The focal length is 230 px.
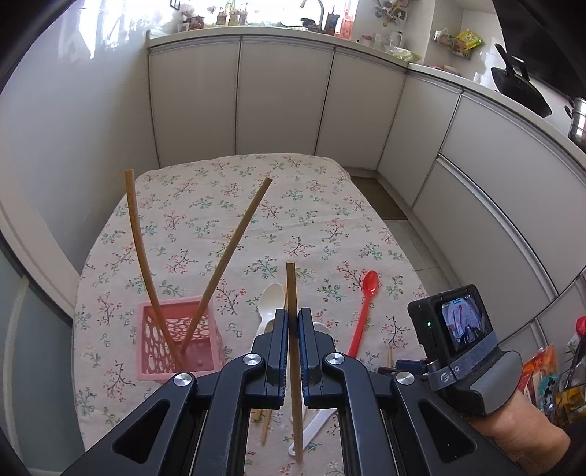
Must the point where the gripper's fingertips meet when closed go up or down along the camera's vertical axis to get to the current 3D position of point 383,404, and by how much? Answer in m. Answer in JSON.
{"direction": "down", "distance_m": 0.018}

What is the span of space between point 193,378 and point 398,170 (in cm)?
124.1

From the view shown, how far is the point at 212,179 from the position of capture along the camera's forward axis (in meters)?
0.503

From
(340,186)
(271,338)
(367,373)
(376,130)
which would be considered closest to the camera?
(367,373)

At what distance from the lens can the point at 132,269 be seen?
312 millimetres

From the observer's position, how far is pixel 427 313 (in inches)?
6.11

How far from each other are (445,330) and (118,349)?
378 millimetres

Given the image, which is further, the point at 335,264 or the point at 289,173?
the point at 289,173

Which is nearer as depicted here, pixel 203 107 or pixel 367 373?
pixel 367 373

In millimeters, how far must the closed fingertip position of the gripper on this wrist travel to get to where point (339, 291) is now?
229

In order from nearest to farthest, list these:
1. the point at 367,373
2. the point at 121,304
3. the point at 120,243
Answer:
the point at 367,373, the point at 121,304, the point at 120,243

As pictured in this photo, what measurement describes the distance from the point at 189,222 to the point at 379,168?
1.162 metres

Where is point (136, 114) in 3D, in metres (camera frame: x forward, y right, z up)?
(0.598, -0.628, 0.570)

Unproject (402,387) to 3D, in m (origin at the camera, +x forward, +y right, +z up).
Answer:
(0.061, 0.036, -0.044)

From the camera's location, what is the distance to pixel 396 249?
0.427 m

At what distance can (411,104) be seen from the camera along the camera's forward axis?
2.653 ft

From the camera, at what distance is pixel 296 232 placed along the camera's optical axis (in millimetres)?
424

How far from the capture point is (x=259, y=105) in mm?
836

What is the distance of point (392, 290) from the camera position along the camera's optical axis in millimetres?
359

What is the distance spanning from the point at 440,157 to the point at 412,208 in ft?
1.021

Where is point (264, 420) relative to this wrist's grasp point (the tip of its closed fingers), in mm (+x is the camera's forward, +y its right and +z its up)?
(82, -34, -156)

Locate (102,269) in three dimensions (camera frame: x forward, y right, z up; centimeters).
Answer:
(29.0, -33.8, -2.1)

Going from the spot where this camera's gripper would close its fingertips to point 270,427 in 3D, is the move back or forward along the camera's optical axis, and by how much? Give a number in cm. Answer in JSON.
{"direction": "forward", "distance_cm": 7.7}

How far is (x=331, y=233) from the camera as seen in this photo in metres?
0.435

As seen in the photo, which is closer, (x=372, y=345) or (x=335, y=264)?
(x=372, y=345)

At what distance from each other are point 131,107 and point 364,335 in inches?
39.92

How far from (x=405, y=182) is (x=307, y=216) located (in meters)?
0.820
